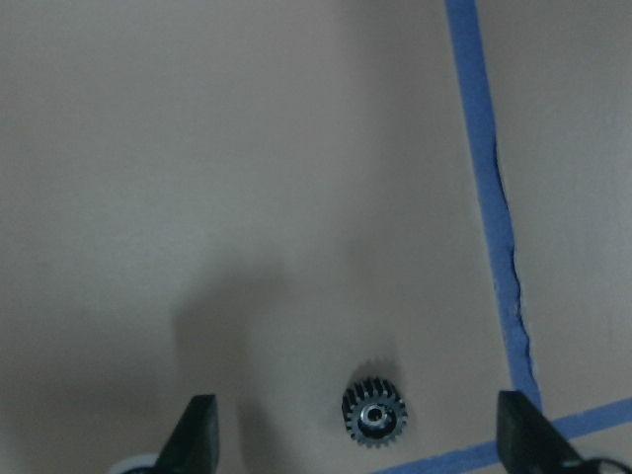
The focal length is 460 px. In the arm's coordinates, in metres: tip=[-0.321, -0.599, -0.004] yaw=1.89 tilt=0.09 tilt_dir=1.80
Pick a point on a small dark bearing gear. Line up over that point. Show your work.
Small dark bearing gear: at (373, 409)
Going straight down, the gripper lands at: (354, 403)
Error right in the picture ~ 0.007 m
Error up in the picture ~ -0.002 m
Picture right, in the arm's axes = (cos(yaw), sin(yaw)) = (cos(1.89), sin(1.89)) = (-0.314, 0.949)
Picture up, in the arm's axes = (-sin(yaw), cos(yaw)) = (-0.949, -0.314)
Move = error right * picture right + error up * picture up = 0.007 * (-0.314, 0.949) + (-0.002) * (-0.949, -0.314) = (0.000, 0.007) m
Target = tip + move = (-0.321, -0.599) + (0.000, 0.007) = (-0.321, -0.592) m
Distance to move = sqrt(0.000**2 + 0.007**2) = 0.007 m
Lined up to begin with (within 0.02 m)? 0.007 < 0.02, so yes
